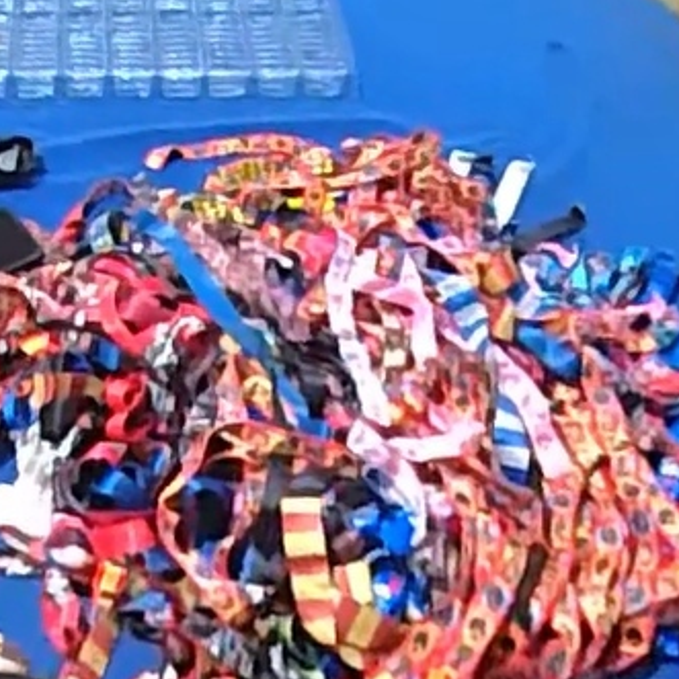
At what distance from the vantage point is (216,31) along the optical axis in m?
1.350

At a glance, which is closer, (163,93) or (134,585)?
(134,585)

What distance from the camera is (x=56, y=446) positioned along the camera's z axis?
87.2 centimetres

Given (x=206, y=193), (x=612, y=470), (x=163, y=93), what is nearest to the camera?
(x=612, y=470)

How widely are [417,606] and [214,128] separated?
582mm

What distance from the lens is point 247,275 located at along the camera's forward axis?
3.245 feet

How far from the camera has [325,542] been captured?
810 mm

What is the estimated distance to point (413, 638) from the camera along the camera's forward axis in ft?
2.654

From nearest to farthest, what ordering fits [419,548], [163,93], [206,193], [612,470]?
[419,548], [612,470], [206,193], [163,93]

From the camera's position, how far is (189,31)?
1320 mm

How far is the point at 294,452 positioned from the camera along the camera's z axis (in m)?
0.853

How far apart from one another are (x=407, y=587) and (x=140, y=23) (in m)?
0.764

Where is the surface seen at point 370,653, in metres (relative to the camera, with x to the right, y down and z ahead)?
(0.016, 0.195, 0.803)

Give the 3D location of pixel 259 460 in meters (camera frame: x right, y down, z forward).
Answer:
(-0.057, 0.083, 0.852)

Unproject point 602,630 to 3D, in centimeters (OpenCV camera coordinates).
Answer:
(16.8, 18.6, 85.5)

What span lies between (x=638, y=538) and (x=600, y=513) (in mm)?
30

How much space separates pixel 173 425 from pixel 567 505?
28.2 cm

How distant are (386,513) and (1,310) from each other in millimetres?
357

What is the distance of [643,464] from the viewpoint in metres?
0.928

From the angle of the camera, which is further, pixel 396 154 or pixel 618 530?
pixel 396 154

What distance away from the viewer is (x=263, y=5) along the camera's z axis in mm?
1360

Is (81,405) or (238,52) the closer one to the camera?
(81,405)

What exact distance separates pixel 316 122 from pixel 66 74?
0.271 metres
